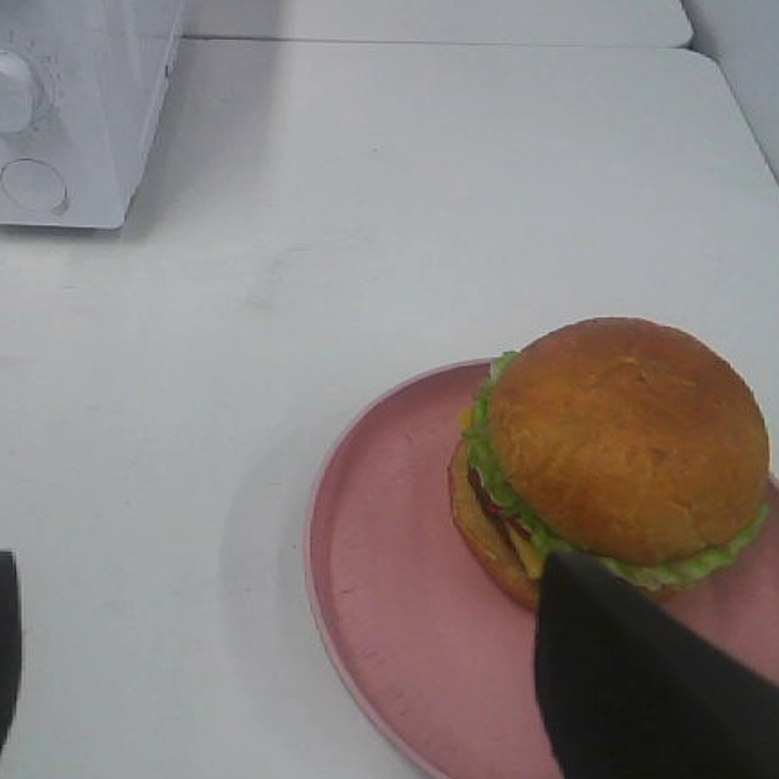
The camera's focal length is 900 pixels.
How far in the gripper's pointing direction does the pink plate at (399, 614) lie beyond the fingertips? -> 207 mm.
I want to know the distance between the gripper fingertips and the burger at (626, 453). -> 219 mm.
Relative to the gripper, is the pink plate at (399, 614) on the left? Answer yes or no. -> No.
vertical offset of the pink plate at (399, 614) from the tool axis in the tool frame? -> 148 mm down.
